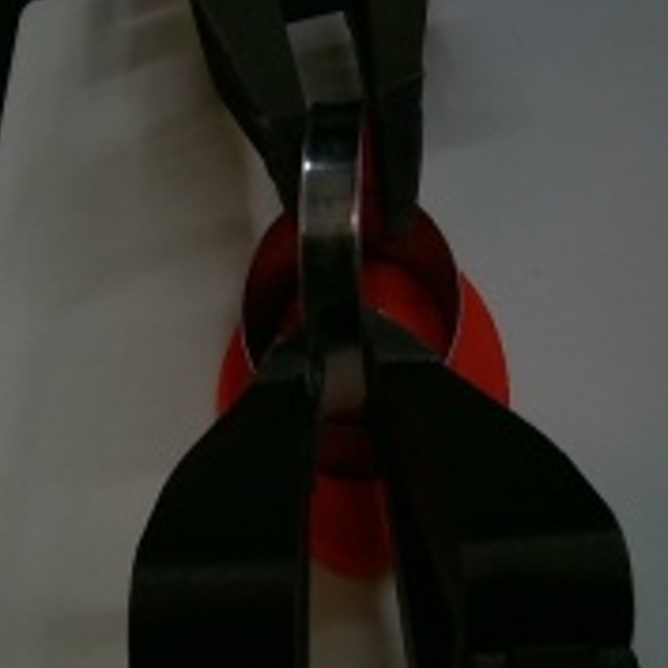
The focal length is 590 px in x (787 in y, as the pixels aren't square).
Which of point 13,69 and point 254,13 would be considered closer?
point 254,13

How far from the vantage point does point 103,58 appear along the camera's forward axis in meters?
0.211

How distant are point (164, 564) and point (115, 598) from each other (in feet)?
0.295

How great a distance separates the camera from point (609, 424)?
15.4cm

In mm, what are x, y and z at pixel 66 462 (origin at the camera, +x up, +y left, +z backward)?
(-27, 75, -163)

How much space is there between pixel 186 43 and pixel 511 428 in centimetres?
16.5

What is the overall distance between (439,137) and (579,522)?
0.424ft

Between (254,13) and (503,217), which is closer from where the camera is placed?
(254,13)

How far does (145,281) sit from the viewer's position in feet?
0.588

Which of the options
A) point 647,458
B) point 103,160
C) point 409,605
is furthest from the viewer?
point 103,160

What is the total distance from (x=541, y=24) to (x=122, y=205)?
0.148 meters

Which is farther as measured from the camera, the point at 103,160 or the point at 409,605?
the point at 103,160

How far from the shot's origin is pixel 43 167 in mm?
197

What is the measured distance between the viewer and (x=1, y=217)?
0.630 feet

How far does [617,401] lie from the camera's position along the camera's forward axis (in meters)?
0.156

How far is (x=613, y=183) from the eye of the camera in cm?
17.8

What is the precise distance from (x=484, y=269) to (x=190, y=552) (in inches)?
4.75

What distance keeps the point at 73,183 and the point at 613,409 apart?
0.173 meters

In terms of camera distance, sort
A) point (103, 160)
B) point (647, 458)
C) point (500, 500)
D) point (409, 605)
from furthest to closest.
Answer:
1. point (103, 160)
2. point (647, 458)
3. point (409, 605)
4. point (500, 500)

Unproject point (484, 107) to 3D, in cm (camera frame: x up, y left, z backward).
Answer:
(5.5, -4.9, -19.1)

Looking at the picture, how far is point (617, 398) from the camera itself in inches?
6.16

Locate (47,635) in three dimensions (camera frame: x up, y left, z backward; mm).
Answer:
(-58, 73, -147)

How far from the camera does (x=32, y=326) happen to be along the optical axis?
178 mm
